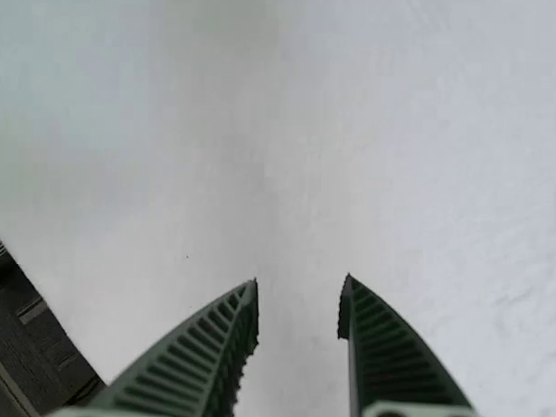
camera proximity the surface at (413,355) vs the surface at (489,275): the surface at (413,355)
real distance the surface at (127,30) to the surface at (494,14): 22cm
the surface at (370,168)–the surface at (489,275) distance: 10cm
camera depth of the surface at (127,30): 25cm
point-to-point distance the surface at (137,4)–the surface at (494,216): 25cm
